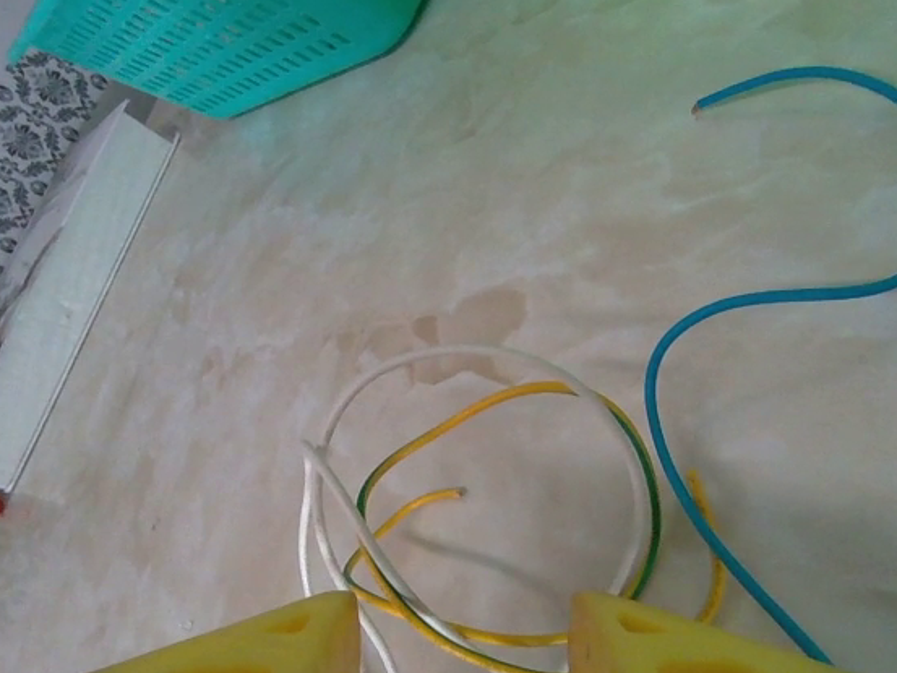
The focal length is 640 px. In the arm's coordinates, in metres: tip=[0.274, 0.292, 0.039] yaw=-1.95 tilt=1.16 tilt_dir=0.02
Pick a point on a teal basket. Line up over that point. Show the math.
Teal basket: at (214, 51)
Where the gripper would land: (568, 647)
Error right in the picture: about -0.128 m
Error up in the picture: about 0.262 m
Picture right, in the arm's axes = (cos(yaw), sin(yaw)) = (cos(-1.95), sin(-1.95)) = (-0.370, -0.929)
Picture up, in the arm's axes = (-sin(yaw), cos(yaw)) = (0.929, -0.370)
Move = error right * picture right + error up * picture up = -0.128 * (-0.370, -0.929) + 0.262 * (0.929, -0.370) = (0.291, 0.022) m
Target = tip + move = (0.274, 0.292) + (0.291, 0.022) = (0.565, 0.314) m
Distance to move = sqrt(0.291^2 + 0.022^2) = 0.292 m
Lined up already (within 0.02 m)? 0.292 >= 0.02, so no
